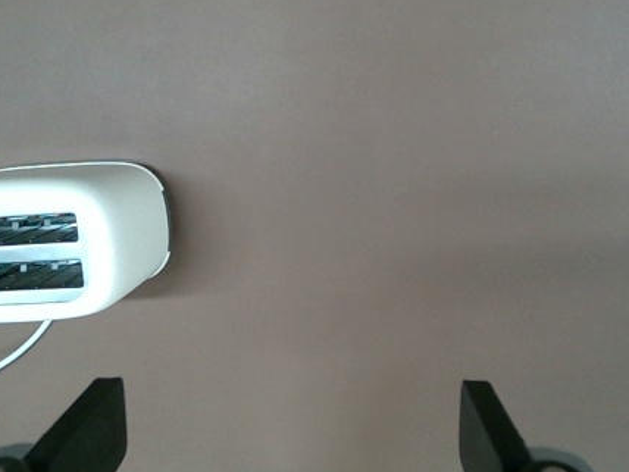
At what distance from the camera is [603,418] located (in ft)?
2.224

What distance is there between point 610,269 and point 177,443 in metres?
0.553

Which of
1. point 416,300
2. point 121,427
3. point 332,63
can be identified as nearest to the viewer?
point 121,427

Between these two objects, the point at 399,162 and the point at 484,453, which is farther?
the point at 399,162

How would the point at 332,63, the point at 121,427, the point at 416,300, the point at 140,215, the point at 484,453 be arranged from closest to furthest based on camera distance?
the point at 484,453
the point at 121,427
the point at 140,215
the point at 332,63
the point at 416,300

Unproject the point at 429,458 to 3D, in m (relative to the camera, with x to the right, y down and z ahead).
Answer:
(0.139, 0.267, 0.700)

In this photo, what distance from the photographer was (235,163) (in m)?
0.641

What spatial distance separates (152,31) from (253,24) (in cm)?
11.3

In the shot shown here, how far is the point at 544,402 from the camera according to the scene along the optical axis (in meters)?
0.678

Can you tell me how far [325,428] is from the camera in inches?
27.53

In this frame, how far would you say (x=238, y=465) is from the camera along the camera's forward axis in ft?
2.346

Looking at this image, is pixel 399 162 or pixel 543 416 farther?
pixel 543 416

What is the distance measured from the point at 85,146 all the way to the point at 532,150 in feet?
1.649

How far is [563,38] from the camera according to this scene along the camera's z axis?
0.594 meters

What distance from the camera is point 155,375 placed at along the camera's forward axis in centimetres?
69.8

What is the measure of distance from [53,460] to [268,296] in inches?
21.72

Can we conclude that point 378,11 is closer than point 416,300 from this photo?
Yes

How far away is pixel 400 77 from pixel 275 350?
0.346 meters

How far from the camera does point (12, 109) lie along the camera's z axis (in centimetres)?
64.3

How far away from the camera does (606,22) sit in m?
0.588

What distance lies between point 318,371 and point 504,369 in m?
0.219

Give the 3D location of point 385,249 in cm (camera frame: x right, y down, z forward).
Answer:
(8.1, 1.4, 65.2)

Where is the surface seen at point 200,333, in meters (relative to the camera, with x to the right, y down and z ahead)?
(-0.134, 0.114, 0.684)
